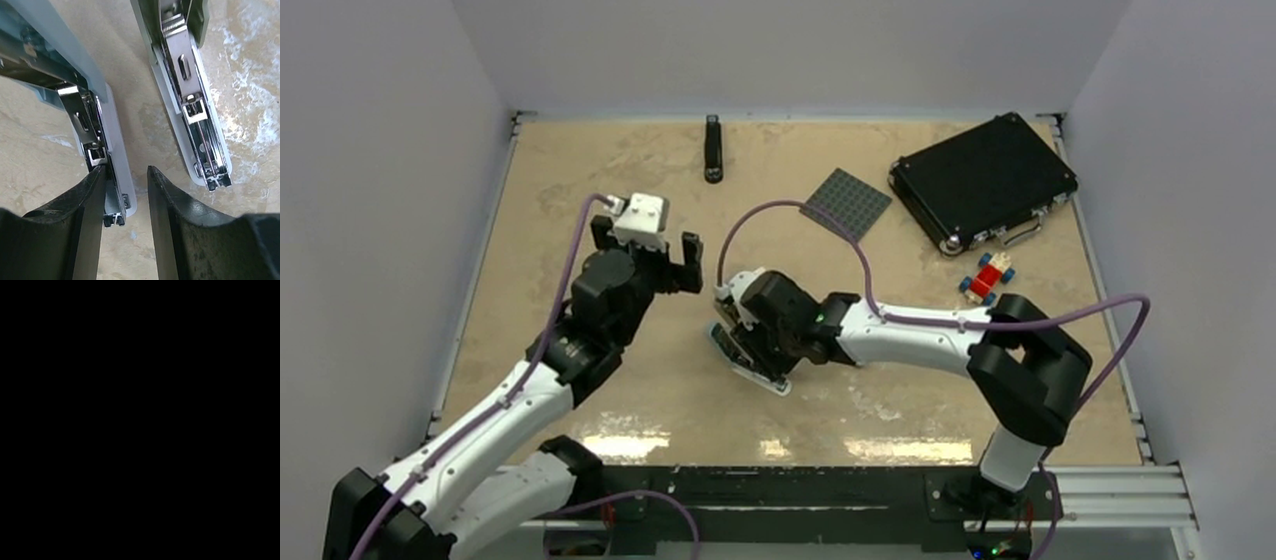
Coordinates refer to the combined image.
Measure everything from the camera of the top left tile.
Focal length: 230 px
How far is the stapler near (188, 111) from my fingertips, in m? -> 0.054
